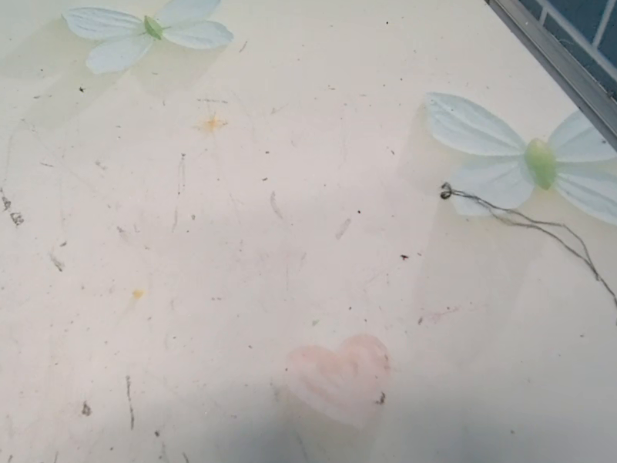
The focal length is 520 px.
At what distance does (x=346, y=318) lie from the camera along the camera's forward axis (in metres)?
0.197

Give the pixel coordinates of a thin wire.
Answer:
[504, 213]

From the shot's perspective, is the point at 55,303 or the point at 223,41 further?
the point at 223,41

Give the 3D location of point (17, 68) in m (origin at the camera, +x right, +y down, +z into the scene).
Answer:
(-0.176, -0.091, 0.312)

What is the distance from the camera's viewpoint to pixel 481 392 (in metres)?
0.178

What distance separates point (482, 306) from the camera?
7.89 inches

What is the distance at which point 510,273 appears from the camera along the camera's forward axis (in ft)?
0.688

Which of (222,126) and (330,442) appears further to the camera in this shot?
(222,126)

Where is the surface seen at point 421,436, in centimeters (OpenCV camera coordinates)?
(3.7, 6.3, 16.9)

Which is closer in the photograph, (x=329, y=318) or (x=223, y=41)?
(x=329, y=318)

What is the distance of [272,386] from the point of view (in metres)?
0.181

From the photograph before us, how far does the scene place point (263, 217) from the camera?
0.231 m

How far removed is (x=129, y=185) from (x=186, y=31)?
130mm

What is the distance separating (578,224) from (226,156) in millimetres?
160

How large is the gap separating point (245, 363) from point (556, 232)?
138mm

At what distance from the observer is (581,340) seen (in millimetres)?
190

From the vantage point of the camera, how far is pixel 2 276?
0.213 meters
